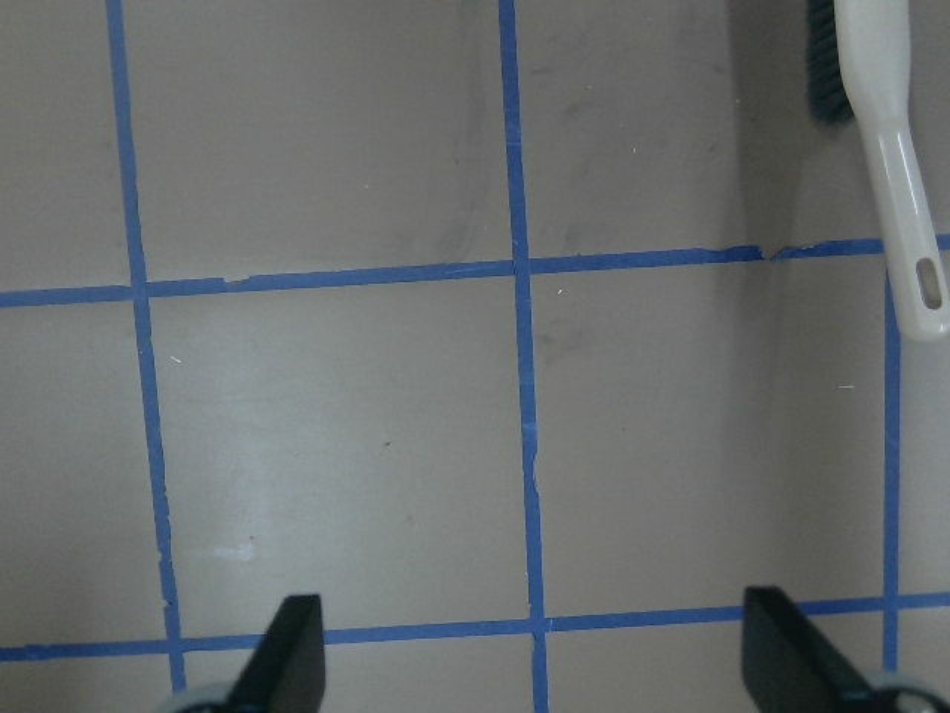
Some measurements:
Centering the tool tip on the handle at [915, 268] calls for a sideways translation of 21.3cm right.
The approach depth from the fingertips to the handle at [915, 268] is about 20.9cm.
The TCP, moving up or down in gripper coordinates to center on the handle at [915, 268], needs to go 8.4cm up.
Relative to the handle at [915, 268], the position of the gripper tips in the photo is lower.
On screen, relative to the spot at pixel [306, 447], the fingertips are lower.
